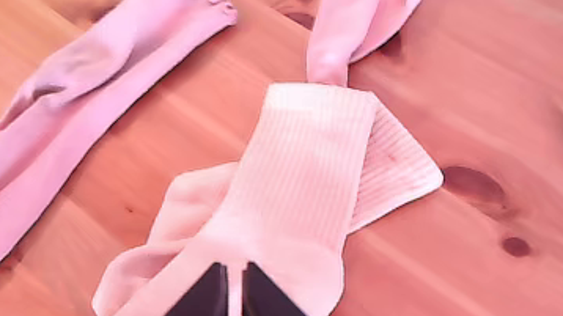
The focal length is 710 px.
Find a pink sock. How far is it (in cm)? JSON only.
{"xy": [88, 84], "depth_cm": 44.8}
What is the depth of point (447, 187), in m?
0.40
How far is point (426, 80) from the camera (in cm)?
43.6
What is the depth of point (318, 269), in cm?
36.8
